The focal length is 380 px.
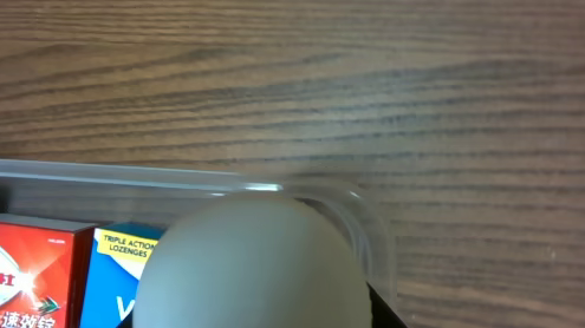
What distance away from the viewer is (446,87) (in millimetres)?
210

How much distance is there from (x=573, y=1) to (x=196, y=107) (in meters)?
0.210

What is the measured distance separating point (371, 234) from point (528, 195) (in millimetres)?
81

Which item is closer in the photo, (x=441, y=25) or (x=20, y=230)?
(x=20, y=230)

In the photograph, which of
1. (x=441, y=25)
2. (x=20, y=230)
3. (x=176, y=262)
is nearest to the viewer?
(x=176, y=262)

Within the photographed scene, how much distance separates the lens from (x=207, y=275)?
5.9cm

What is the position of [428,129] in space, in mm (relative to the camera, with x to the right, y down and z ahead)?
(72, -19, 210)

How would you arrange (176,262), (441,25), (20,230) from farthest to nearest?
(441,25), (20,230), (176,262)

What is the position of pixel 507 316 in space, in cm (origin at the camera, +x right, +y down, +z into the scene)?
(10.6, 7.6, 20.2)

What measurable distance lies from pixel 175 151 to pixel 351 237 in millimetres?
111

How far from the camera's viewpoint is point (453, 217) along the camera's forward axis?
0.677 feet

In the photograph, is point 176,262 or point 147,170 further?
point 147,170

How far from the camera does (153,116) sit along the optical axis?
0.224 m

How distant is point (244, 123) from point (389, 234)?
0.100 meters

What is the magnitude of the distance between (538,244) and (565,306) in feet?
0.101

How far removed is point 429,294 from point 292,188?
8.9 centimetres

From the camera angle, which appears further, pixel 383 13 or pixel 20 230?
pixel 383 13

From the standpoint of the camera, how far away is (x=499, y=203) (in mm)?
205

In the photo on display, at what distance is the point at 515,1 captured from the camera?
20.9 centimetres

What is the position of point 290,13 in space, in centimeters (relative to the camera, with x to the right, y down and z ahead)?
(-0.2, -8.8, 22.0)

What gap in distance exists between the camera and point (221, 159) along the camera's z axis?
0.717ft

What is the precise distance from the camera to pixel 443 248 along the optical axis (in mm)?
206

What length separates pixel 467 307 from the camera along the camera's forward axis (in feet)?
0.669
